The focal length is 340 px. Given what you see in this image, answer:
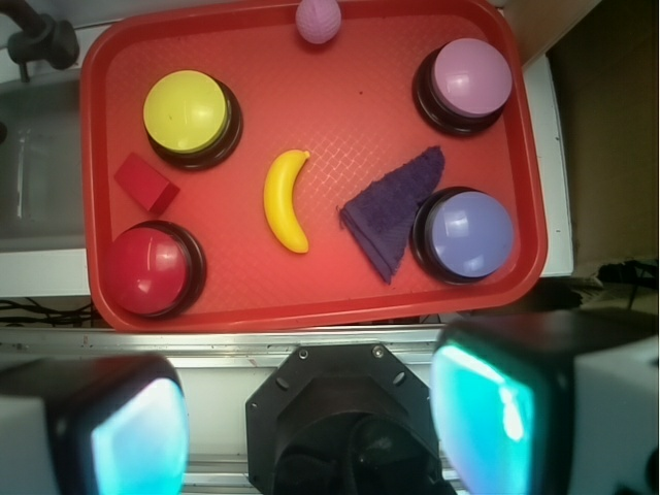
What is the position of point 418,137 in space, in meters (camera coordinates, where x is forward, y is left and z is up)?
(0.302, -0.094, 0.103)

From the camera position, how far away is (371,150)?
0.985 feet

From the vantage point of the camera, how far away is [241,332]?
0.929 ft

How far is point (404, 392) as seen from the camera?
10.03 inches

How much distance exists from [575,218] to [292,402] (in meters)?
0.305

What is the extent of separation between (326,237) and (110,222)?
0.617 feet

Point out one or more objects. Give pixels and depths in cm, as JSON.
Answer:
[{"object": "red plastic tray", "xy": [309, 299], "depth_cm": 29.3}, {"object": "glossy yellow plastic banana", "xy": [286, 201], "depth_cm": 27.9}, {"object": "folded purple cloth", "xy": [392, 206], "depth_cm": 28.8}]

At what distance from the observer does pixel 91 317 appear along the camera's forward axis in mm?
291

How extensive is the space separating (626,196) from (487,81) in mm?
147

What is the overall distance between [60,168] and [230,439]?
0.286m

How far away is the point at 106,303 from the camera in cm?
27.4

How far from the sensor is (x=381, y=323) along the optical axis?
293 mm

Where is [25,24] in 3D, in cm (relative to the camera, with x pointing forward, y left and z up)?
(25.2, 24.7, 19.5)

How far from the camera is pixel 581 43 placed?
0.275 meters

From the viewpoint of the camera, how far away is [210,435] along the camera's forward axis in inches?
11.13
